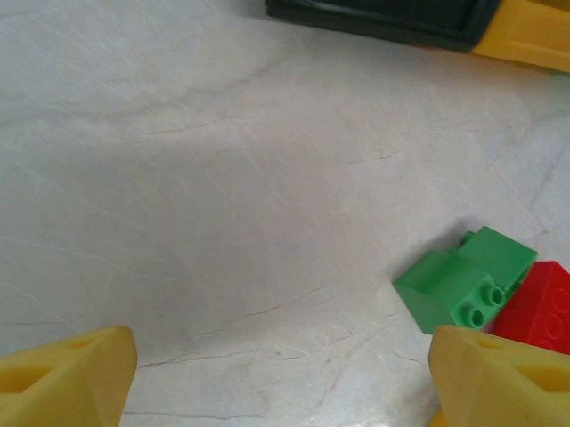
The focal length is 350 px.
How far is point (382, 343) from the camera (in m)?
0.172
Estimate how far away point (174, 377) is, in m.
0.139
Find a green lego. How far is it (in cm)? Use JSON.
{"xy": [460, 286], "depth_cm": 16.3}
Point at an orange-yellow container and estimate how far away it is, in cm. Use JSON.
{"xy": [527, 31], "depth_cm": 19.3}
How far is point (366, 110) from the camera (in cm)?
19.6
